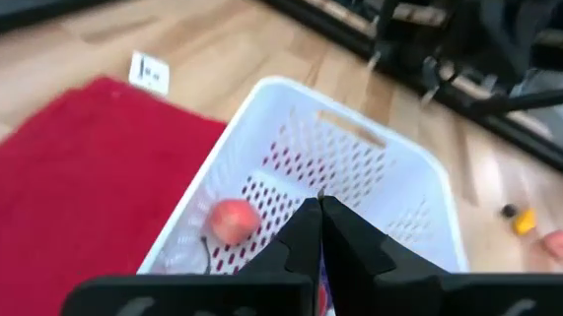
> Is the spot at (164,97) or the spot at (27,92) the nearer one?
the spot at (27,92)
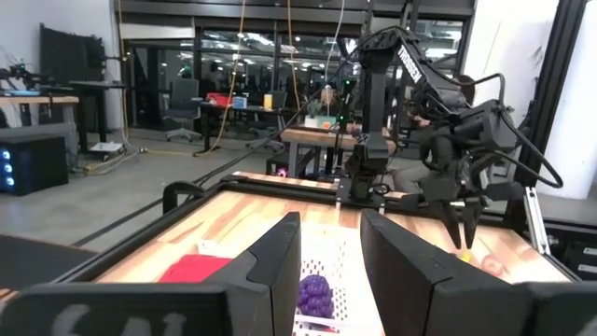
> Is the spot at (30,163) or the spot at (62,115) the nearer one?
the spot at (30,163)
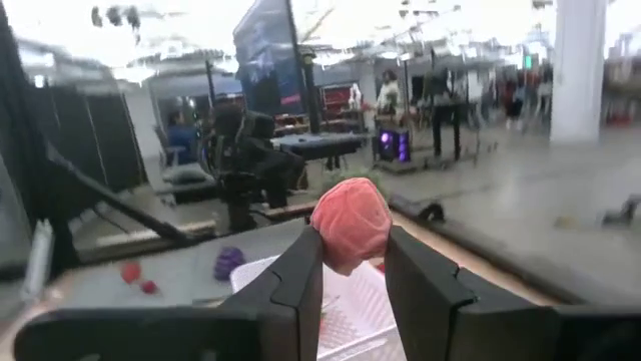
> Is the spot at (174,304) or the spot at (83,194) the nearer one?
the spot at (174,304)
